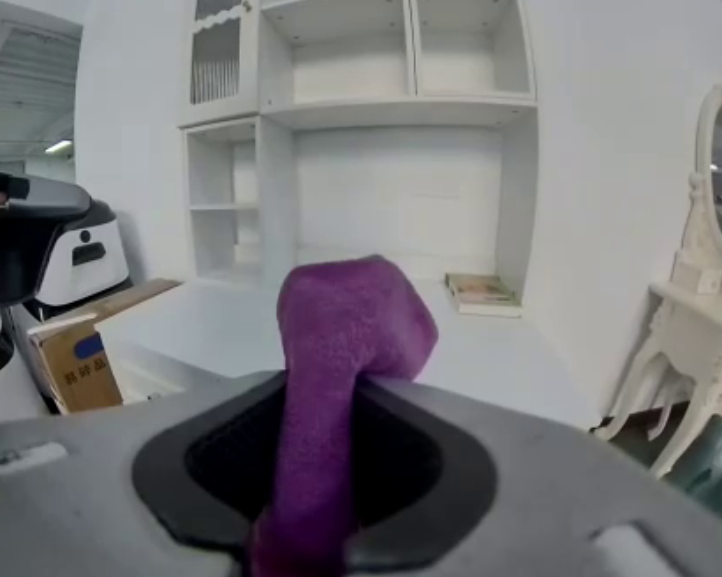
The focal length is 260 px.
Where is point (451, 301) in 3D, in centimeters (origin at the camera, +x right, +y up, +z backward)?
(24.6, -3.9, -72.6)

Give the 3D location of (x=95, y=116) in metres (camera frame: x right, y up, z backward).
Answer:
(-1.488, 0.918, -0.860)

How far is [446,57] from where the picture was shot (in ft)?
2.079

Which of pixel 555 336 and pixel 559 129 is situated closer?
pixel 559 129

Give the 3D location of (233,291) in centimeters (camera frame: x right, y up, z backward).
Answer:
(-37.1, -1.6, -72.9)

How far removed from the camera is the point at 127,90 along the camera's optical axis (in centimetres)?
78.5

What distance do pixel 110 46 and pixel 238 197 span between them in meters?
1.325

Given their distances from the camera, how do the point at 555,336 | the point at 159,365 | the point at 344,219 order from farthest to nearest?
the point at 344,219 > the point at 555,336 > the point at 159,365

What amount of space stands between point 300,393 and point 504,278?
807 mm

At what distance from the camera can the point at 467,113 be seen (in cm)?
58.1

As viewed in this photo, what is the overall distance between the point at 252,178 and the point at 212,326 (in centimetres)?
58.8

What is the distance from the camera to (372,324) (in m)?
0.109

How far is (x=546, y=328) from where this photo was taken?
64.9 centimetres

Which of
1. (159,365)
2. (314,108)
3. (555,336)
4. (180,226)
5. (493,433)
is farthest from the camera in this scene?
(180,226)

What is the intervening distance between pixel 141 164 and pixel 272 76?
2.856 feet

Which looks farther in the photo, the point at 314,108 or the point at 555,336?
the point at 555,336

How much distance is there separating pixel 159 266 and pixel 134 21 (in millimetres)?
1337

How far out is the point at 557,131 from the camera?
0.485 metres

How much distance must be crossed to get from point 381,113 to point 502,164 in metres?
0.412

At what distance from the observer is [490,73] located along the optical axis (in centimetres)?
63.2

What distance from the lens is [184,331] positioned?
0.501m

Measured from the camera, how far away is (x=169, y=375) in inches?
17.36

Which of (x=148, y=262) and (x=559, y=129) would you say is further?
(x=148, y=262)
